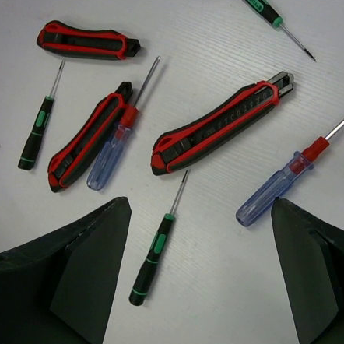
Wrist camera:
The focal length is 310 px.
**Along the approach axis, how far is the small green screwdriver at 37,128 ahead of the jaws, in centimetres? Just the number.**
19.9

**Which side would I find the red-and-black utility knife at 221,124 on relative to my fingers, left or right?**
right

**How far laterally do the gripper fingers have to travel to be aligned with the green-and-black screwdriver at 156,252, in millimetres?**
left by 43

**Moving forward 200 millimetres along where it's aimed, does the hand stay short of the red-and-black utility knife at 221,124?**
no

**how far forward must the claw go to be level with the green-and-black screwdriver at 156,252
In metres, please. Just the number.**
0.050

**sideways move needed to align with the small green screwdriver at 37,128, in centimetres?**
left by 20.5

